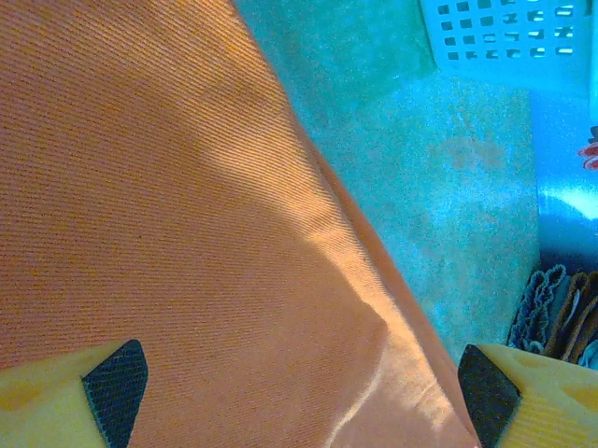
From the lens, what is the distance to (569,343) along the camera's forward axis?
1.674 ft

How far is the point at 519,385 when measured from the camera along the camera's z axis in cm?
6.9

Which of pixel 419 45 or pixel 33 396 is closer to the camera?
pixel 33 396

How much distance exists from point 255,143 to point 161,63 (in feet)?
0.159

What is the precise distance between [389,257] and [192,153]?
160mm

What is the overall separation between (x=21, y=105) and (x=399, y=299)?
0.798 feet

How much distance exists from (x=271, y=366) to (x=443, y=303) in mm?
228

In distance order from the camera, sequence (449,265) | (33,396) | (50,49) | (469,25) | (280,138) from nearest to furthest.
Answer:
(33,396) < (50,49) < (280,138) < (469,25) < (449,265)

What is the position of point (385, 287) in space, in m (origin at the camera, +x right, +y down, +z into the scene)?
(0.060, 0.044, 0.254)

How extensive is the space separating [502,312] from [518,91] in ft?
0.980

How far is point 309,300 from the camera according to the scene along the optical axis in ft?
0.681

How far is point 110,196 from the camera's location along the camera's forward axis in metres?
0.127

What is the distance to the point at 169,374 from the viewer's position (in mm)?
151

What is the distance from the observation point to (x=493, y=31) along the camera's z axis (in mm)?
219

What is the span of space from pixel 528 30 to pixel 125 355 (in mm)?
248

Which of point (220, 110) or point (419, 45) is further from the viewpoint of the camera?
point (419, 45)

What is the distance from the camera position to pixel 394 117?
0.248 m

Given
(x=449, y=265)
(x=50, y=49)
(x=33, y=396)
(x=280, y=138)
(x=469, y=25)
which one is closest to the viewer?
(x=33, y=396)

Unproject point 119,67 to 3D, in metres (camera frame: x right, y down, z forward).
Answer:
(-0.061, -0.053, 0.124)

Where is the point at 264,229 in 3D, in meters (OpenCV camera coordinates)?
(-0.016, 0.003, 0.177)

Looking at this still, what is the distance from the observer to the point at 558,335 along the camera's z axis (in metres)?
0.524

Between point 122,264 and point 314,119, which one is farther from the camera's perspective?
point 314,119

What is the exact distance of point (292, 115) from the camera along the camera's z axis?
0.572 feet
